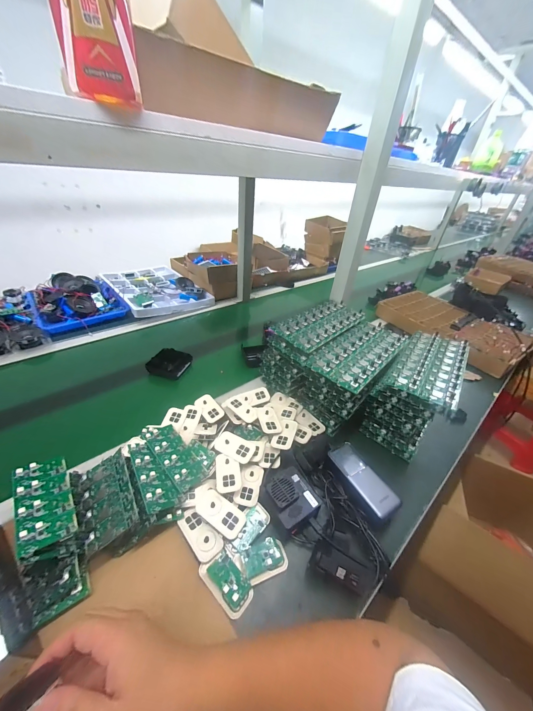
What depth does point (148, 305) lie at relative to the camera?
917mm

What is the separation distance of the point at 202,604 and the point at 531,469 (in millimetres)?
1951

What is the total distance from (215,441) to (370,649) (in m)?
0.333

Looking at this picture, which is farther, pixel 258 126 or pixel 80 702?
pixel 258 126

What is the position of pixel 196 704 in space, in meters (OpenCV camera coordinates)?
(-0.062, 0.307, 0.228)

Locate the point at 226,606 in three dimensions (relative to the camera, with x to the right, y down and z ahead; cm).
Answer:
(-5.1, 31.9, 33.0)

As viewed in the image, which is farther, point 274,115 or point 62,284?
point 62,284

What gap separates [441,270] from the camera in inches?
67.04

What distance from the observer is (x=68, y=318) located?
820 mm

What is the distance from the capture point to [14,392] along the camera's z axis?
2.470 feet

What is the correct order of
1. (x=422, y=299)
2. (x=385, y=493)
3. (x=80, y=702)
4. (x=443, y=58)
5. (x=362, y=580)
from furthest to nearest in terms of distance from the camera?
(x=443, y=58)
(x=422, y=299)
(x=385, y=493)
(x=362, y=580)
(x=80, y=702)

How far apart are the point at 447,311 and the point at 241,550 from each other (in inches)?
43.37

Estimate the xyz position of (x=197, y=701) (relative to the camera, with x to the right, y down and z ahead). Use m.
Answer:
(-0.061, 0.306, 0.230)

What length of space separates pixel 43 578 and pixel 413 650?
43.0cm

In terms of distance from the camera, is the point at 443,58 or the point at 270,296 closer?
the point at 270,296

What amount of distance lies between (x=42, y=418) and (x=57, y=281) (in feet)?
1.950

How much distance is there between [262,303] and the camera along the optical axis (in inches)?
46.60

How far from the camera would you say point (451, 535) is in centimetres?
71.1

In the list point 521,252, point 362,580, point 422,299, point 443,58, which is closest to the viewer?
point 362,580

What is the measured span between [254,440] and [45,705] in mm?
349

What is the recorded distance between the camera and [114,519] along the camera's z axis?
35.0 centimetres

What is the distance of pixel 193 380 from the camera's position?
735 mm

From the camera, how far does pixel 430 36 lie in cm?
135.3
